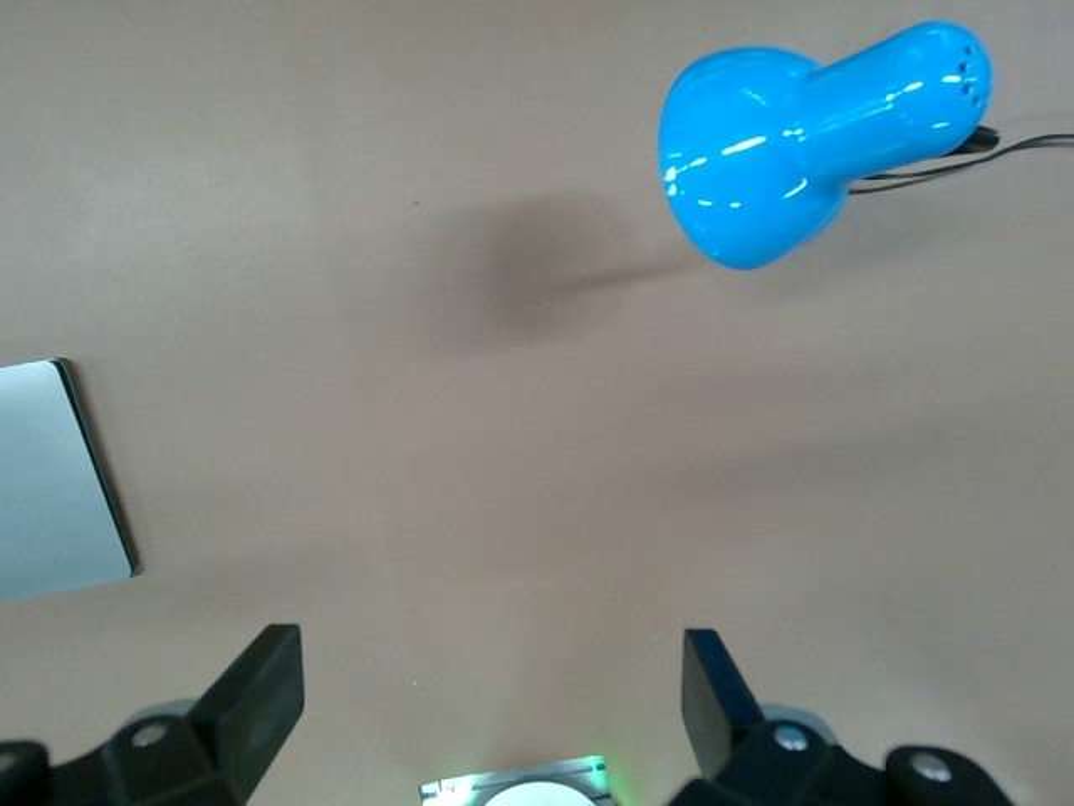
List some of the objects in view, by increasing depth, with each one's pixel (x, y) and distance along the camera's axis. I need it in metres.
- blue desk lamp: [761, 150], 0.309 m
- silver laptop: [61, 531], 0.593 m

